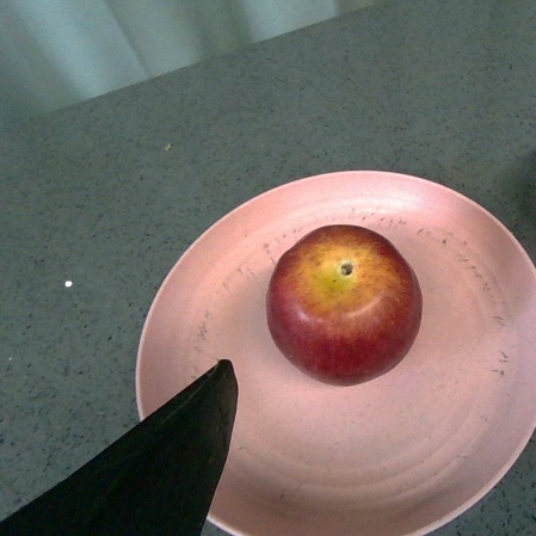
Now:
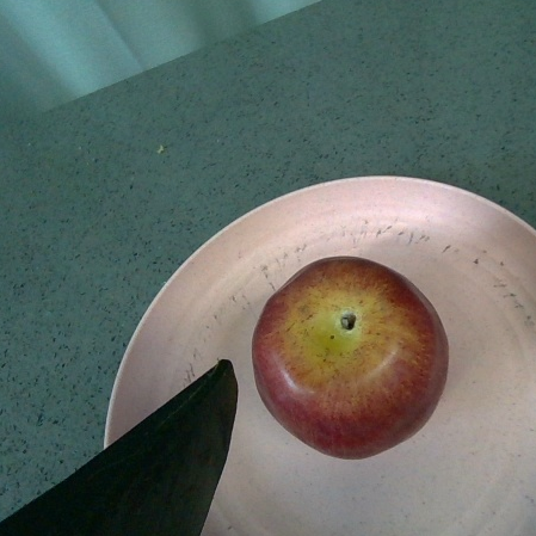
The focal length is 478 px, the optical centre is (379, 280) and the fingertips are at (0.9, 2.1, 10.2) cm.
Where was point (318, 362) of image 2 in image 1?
[324, 296]
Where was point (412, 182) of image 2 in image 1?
[393, 176]
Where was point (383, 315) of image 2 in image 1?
[374, 263]
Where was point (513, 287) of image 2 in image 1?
[474, 261]
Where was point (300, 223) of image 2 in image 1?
[297, 209]
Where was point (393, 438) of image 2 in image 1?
[379, 364]
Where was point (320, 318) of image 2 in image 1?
[325, 265]
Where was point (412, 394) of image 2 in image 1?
[395, 324]
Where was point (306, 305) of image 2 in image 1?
[314, 256]
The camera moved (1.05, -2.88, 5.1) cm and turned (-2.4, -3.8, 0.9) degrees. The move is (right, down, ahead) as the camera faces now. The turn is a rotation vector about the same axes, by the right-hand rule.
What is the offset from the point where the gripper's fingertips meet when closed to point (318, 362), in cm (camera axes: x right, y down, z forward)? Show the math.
In image 1: (324, 296)
Lens distortion: small
Corrected for the turn = (324, 296) rotated by (2.4, 3.8, -0.9) degrees = (356, 277)
Shift in y = 277 − 362 = -85 px
Pixels from centre = 277 − 280 = -3 px
Depth = (focal length × move down − pixels from centre × move ahead) / shift = (478 × (-2.88) − (-3) × 5.1) / (-85) = (-1376.64 − (-15.3)) / (-85) = -1361.34 / (-85) = 16.0 cm
Right of the camera = (x − centre x) × depth / focal length = (318 − 379) × 16.0 / 478 = -2.0 cm
Down from the camera = (y − centre y) × depth / focal length = (362 − 280) × 16.0 / 478 = 2.7 cm
From the fingertips = (right, down, depth) − fingertips = (-2.0, 2.7, 16.0) − (0.9, 2.1, 10.2) = (-2.9, 0.6, 5.8) cm
Would the fingertips close on that exact spot? no
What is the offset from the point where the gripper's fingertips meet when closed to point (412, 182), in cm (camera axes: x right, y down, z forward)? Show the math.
In image 1: (393, 176)
Lens distortion: small
Corrected for the turn = (393, 176) rotated by (2.4, 3.8, -0.9) degrees = (423, 154)
Shift in y = 154 − 182 = -28 px
Pixels from centre = 154 − 280 = -126 px
Depth = (focal length × move down − pixels from centre × move ahead) / shift = (478 × (-2.88) − (-126) × 5.1) / (-28) = (-1376.64 − (-642.6)) / (-28) = -734.04 / (-28) = 26.2 cm
Right of the camera = (x − centre x) × depth / focal length = (412 − 379) × 26.2 / 478 = 1.8 cm
Down from the camera = (y − centre y) × depth / focal length = (182 − 280) × 26.2 / 478 = -5.4 cm
From the fingertips = (right, down, depth) − fingertips = (1.8, -5.4, 26.2) − (0.9, 2.1, 10.2) = (0.9, -7.5, 16.0) cm
Would the fingertips close on that exact spot? no
